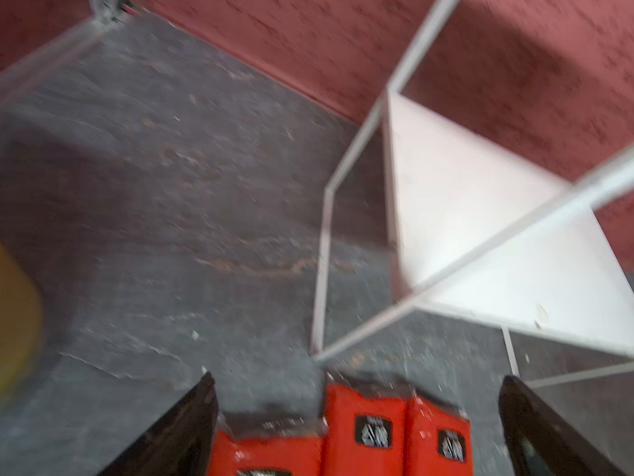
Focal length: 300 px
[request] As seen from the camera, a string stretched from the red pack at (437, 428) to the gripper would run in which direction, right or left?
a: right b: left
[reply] b: left
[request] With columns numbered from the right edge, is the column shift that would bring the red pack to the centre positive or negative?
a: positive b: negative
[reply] a: positive
